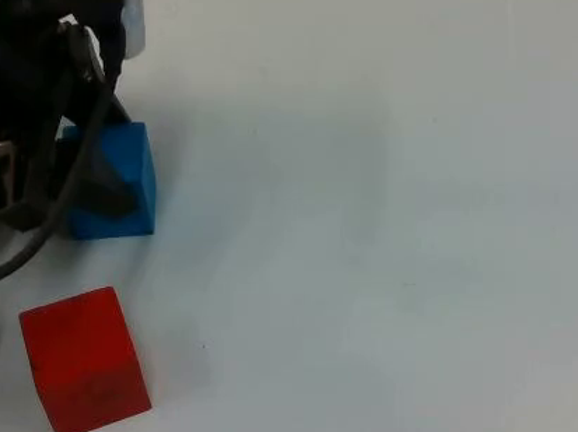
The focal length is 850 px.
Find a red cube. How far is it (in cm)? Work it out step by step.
Location: (83, 361)
Opposite edges: (63, 300), (105, 426)
Apparent size = sqrt((105 - 63)**2 + (426 - 300)**2) = 133 px
True size ~ 6.7 cm
Depth = focal length * true size / apparent size = 850 * 6.7 / 133 = 42.8 cm
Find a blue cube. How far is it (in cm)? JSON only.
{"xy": [129, 181], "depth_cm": 48.2}
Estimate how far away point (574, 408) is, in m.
0.43
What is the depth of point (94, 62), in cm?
45.5
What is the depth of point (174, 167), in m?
0.56
